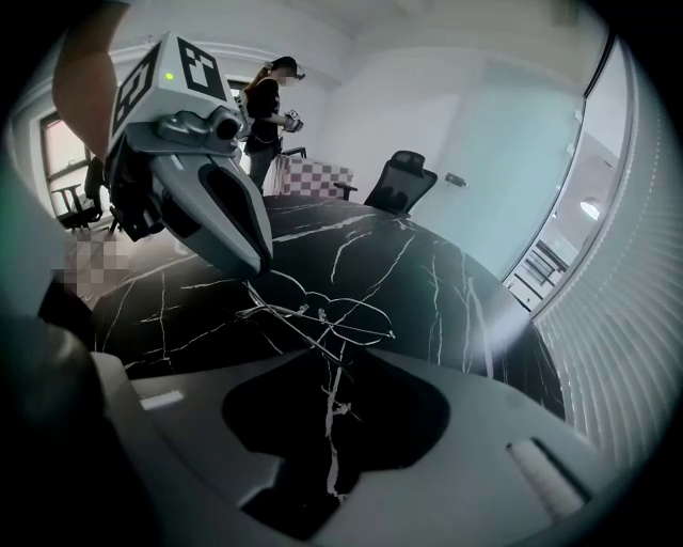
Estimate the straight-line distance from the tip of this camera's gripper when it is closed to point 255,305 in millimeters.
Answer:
90

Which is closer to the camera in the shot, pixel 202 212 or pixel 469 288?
pixel 202 212

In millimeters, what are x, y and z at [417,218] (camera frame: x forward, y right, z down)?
(1532, 792, -548)

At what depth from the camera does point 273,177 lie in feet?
4.44

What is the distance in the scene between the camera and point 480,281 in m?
0.32

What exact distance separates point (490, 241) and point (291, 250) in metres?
1.64

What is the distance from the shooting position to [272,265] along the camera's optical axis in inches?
7.82

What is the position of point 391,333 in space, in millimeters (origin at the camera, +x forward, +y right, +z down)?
(158, 52, 66)

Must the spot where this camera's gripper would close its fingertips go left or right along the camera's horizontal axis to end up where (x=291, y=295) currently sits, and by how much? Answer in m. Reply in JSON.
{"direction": "left", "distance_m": 0.047}

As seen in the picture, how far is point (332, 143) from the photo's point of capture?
82.16 inches

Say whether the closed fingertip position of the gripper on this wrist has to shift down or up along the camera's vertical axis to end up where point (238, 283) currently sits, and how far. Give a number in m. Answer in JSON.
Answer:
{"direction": "up", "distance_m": 0.039}

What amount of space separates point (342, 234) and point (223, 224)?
0.809 ft

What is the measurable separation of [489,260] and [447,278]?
1402 mm

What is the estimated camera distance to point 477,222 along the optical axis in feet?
3.72

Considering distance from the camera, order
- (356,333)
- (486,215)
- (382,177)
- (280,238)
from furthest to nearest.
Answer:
(382,177)
(486,215)
(280,238)
(356,333)

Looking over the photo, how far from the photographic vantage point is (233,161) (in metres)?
0.12

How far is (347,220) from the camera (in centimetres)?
39.1

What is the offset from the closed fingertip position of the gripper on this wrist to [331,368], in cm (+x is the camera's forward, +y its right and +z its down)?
(2.0, -0.2, 3.1)

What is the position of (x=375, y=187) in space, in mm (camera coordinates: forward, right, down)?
(1467, 333, -828)

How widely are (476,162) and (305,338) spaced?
5.792 ft

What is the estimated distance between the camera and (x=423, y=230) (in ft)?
1.70

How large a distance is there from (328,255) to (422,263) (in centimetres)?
19.3

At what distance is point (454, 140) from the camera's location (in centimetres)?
103.9

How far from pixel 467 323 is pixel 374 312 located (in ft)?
0.50

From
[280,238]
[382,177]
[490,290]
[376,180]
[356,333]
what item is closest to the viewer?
[356,333]

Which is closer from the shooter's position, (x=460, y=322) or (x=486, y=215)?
(x=460, y=322)

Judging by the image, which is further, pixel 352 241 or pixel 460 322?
pixel 352 241
